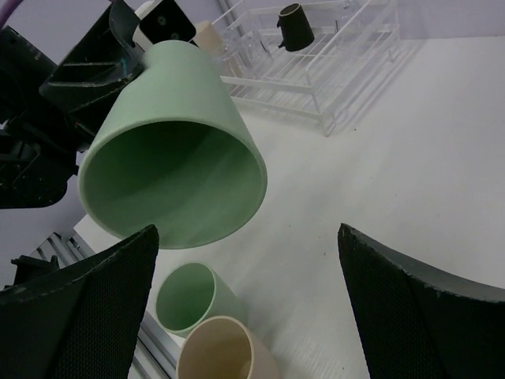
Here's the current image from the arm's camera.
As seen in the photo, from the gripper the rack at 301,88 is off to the right.
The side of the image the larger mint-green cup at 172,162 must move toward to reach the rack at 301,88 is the right.
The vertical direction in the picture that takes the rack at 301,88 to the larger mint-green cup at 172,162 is down.
